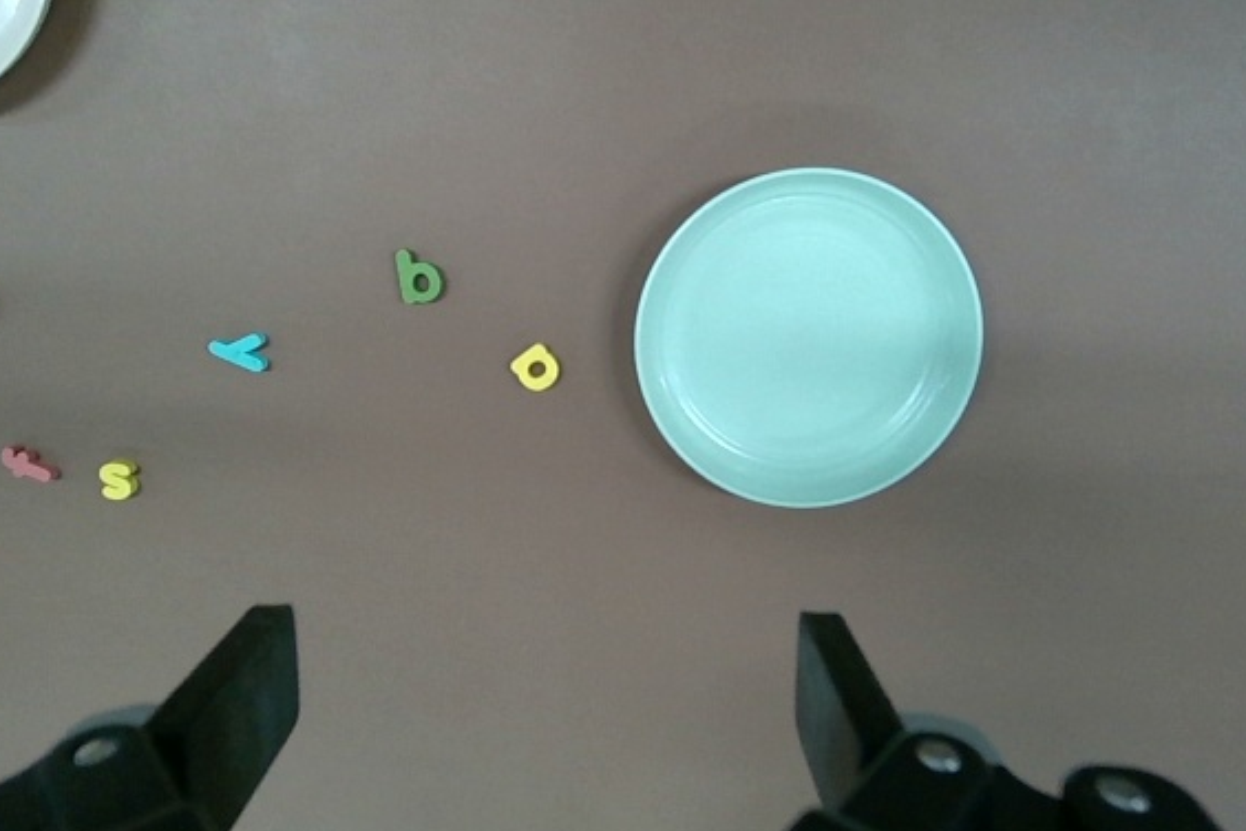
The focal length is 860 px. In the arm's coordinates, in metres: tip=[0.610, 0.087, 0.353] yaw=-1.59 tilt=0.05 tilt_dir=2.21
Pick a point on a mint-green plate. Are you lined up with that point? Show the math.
Mint-green plate: at (811, 339)
Going straight down, the gripper lands at: (611, 331)
Offset right in the picture ≈ 0.119 m
Offset up in the picture ≈ -0.005 m
Picture right, in the arm's axes = (cos(yaw), sin(yaw)) = (cos(-1.59), sin(-1.59)) = (-0.019, -1.000)
Picture up, in the arm's axes = (-sin(yaw), cos(yaw)) = (1.000, -0.019)
Move = offset right × picture right + offset up × picture up = 0.119 × (-0.019, -1.000) + (-0.005) × (1.000, -0.019) = (-0.007, -0.119) m
Goal = tip + move = (0.610, 0.087) + (-0.007, -0.119) = (0.603, -0.032) m
Length of the move = √((-0.007)² + (-0.119)²) = 0.119 m
Lined up (within 0.02 m)? 0.119 ≥ 0.02, so no
